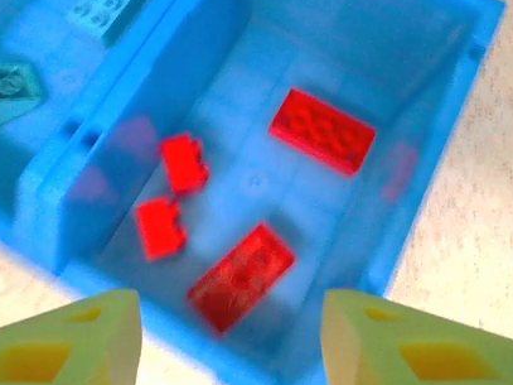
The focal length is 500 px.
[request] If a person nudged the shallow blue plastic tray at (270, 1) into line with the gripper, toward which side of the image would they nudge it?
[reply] left
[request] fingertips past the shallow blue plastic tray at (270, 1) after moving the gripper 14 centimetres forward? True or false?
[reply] false
